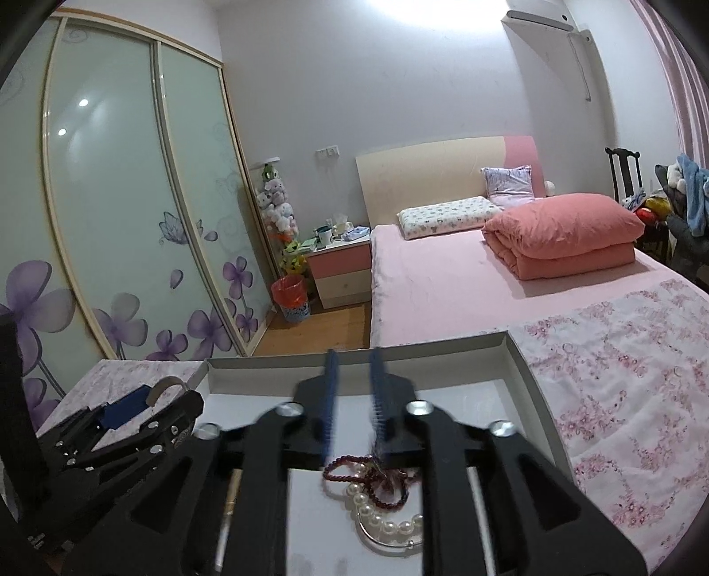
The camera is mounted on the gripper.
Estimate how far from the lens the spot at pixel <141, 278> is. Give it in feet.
3.1 ft
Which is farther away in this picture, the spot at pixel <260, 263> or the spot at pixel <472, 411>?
the spot at pixel <260, 263>
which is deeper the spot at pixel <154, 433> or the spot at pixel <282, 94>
the spot at pixel <282, 94>
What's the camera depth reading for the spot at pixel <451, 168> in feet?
5.8 ft
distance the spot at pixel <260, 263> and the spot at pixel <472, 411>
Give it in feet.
6.8 ft
